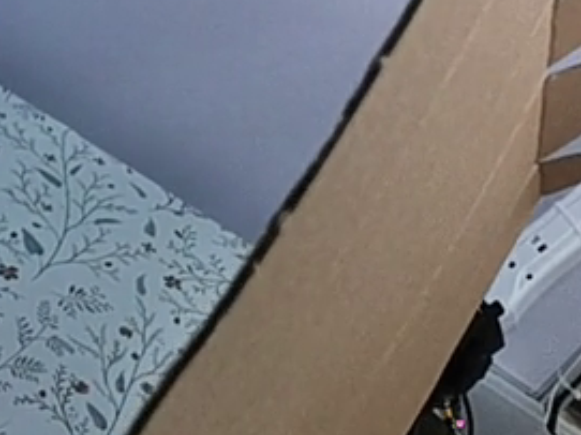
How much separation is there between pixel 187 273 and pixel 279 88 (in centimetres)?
22.8

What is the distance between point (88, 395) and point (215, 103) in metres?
0.399

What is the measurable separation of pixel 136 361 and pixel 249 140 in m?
0.331

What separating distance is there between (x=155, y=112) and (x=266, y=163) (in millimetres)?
139

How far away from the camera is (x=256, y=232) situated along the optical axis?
841mm

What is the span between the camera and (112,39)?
30.88 inches

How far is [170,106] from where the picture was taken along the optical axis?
0.802 metres

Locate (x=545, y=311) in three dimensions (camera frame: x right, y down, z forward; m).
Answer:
(0.306, 0.113, 0.839)

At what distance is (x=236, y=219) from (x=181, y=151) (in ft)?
0.333

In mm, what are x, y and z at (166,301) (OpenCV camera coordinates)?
(-107, 73, 628)

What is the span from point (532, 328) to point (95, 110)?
22.91 inches

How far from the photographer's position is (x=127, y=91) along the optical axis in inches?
31.64

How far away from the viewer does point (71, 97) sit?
32.20 inches

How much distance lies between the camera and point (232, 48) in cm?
76.8

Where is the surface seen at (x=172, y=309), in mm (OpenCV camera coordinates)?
(-101, 80, 625)

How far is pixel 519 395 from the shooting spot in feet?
2.819

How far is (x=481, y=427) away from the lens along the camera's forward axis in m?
0.752

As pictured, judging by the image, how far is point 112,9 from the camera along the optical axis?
77.1 cm
